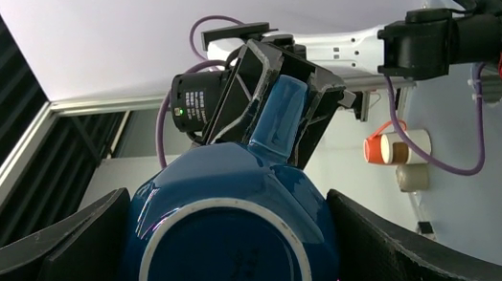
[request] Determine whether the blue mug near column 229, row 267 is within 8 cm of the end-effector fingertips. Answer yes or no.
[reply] Yes.
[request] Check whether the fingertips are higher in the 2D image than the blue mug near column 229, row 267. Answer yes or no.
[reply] Yes.
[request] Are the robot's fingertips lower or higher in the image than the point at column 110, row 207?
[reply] Higher.
